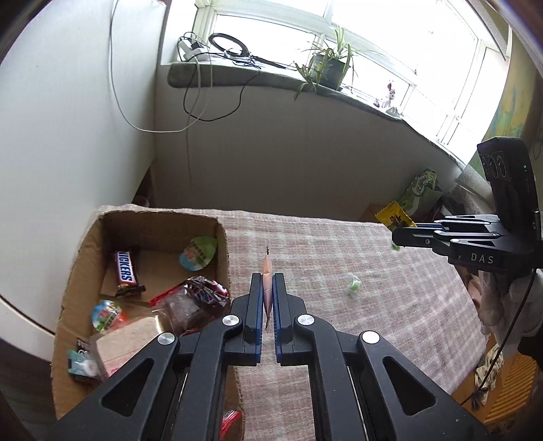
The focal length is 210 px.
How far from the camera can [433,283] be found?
340mm

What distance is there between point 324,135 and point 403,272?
510 mm

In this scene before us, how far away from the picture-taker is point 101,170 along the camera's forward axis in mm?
288

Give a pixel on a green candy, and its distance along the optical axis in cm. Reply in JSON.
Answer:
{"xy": [354, 285], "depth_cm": 28.6}

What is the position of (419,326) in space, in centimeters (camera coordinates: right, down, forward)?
(26.5, 17.6, 26.1)

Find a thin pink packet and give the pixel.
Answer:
(266, 271)

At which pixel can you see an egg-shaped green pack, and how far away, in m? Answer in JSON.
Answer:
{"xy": [199, 253], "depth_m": 0.242}

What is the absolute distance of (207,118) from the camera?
21.73 inches

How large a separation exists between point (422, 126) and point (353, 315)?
83.60 inches

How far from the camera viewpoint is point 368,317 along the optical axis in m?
0.26

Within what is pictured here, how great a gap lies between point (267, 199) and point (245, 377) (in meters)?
0.69

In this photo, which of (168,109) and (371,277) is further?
(168,109)

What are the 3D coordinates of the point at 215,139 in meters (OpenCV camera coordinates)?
(-0.165, -0.271, 0.607)

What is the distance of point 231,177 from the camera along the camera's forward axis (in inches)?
28.31

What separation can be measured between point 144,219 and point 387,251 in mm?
425

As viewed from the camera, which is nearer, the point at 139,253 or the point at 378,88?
the point at 139,253

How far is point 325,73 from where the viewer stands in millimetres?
515

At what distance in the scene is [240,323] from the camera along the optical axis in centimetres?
7.4

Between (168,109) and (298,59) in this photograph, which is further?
(298,59)

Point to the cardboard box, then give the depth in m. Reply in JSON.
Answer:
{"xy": [224, 258], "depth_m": 0.218}

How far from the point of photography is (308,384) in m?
0.18
